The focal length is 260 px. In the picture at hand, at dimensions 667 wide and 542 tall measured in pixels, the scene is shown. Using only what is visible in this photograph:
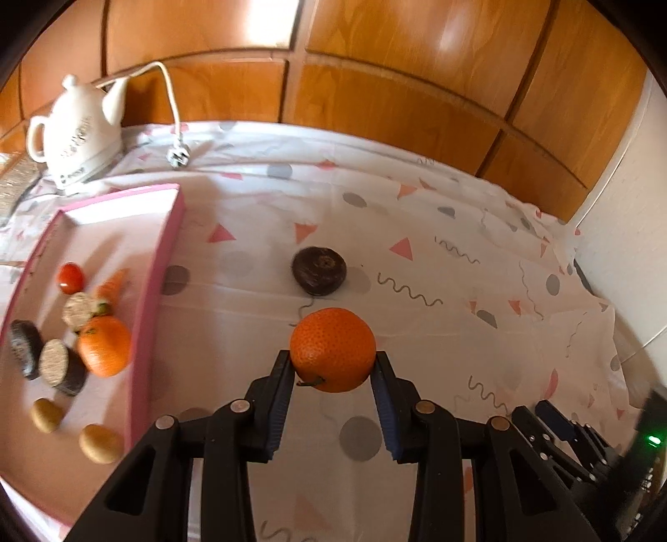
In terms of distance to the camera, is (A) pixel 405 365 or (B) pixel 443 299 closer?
(A) pixel 405 365

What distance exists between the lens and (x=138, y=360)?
0.12m

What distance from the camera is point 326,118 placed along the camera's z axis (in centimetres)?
34.8

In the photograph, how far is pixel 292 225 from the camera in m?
0.25

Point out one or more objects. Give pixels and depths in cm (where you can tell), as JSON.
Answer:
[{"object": "small tomato", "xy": [70, 277]}, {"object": "white teapot", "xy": [76, 133]}, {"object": "dark round fruit", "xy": [319, 270], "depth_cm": 19.5}, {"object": "carrot", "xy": [112, 283], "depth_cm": 14.3}, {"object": "pink-rimmed tray", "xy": [154, 270], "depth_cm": 15.3}]

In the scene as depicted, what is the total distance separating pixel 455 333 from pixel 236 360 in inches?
7.26

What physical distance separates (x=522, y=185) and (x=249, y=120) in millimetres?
562

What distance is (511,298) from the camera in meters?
0.26

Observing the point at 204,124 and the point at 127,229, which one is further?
the point at 204,124

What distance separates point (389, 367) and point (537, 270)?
317 mm

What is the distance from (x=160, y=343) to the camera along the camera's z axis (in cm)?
14.7

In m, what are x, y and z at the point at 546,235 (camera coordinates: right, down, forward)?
(0.447, -0.114, 0.383)

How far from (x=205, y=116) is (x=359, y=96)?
0.26m

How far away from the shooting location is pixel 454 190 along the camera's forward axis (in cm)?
37.7

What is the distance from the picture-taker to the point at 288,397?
97 millimetres

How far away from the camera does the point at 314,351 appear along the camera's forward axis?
102mm

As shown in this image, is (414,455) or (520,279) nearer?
(414,455)

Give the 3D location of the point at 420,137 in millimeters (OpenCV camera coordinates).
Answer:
(155, -265, 367)
